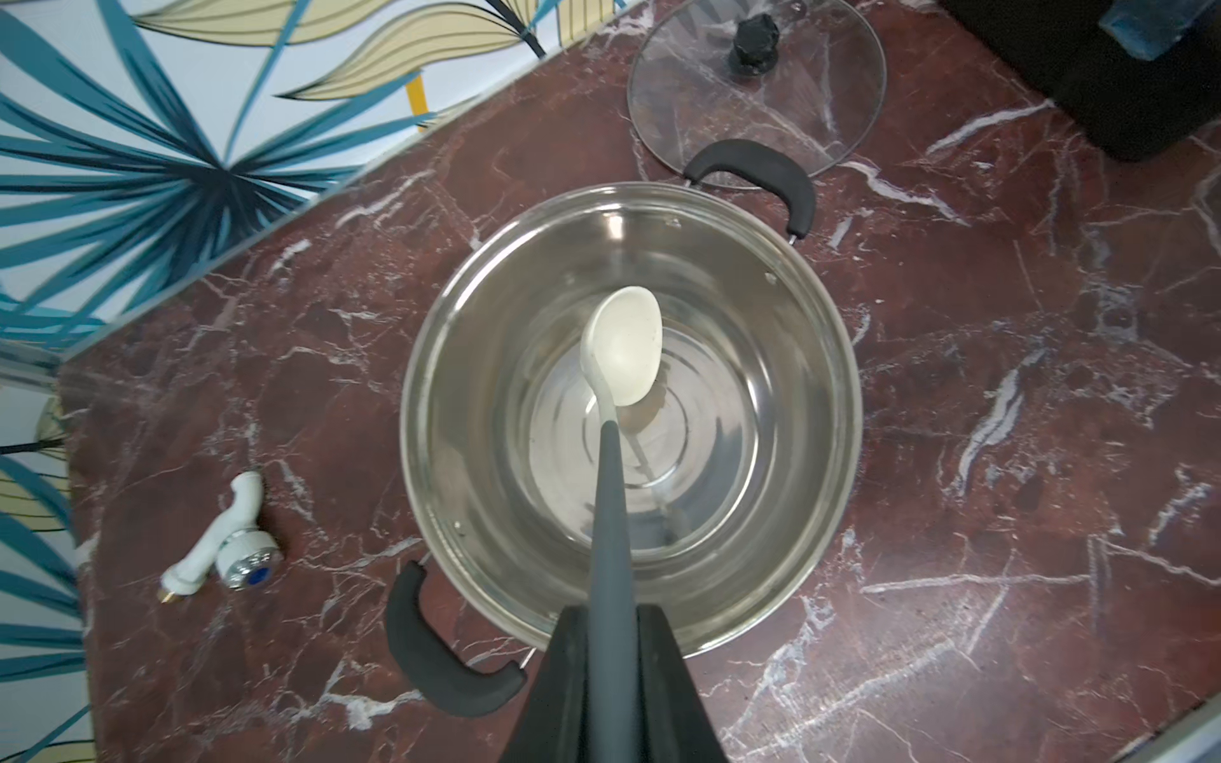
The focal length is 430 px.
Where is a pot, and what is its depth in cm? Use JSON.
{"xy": [477, 369], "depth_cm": 30.2}
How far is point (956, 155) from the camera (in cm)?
37.9
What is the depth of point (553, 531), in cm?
32.8
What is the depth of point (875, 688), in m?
0.286
